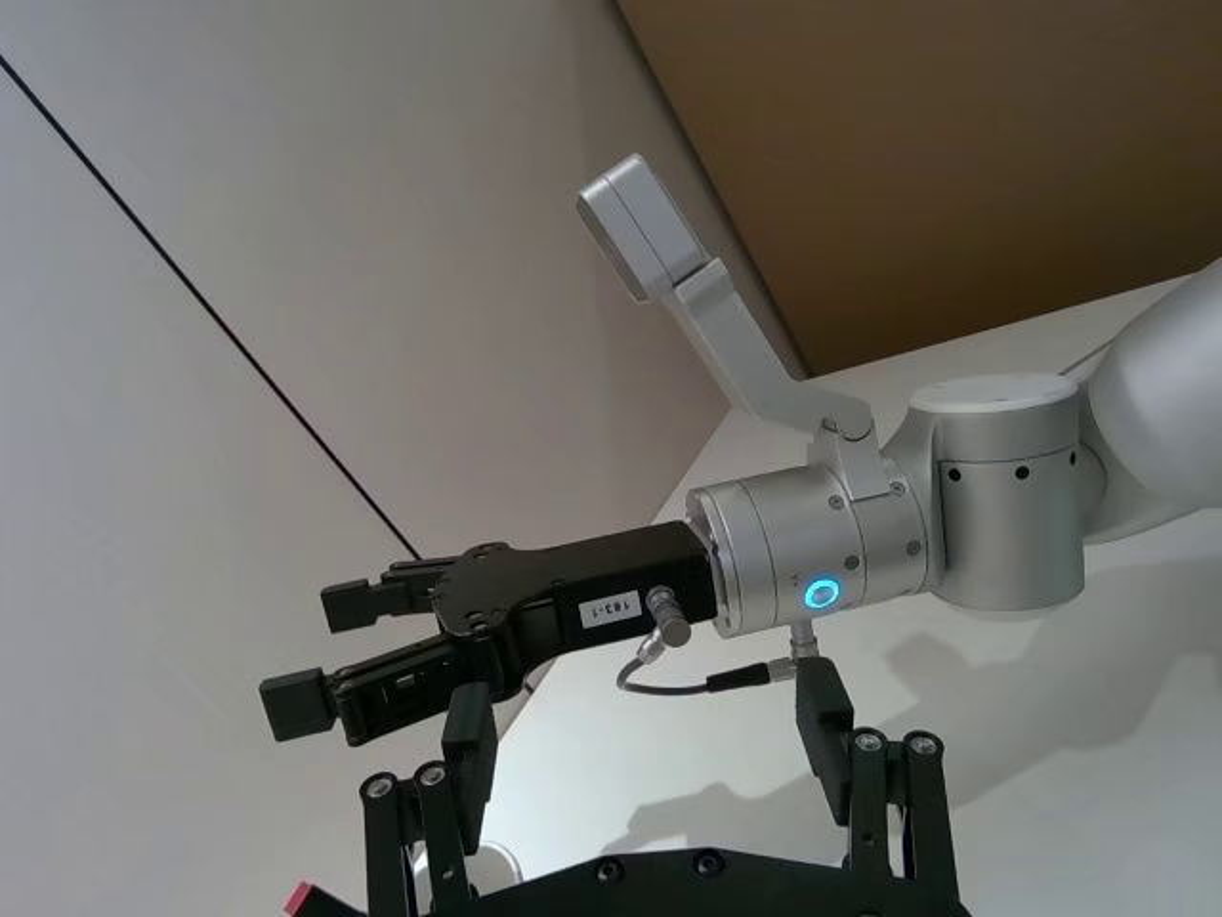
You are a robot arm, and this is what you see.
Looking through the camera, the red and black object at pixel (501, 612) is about 242 millimetres away.
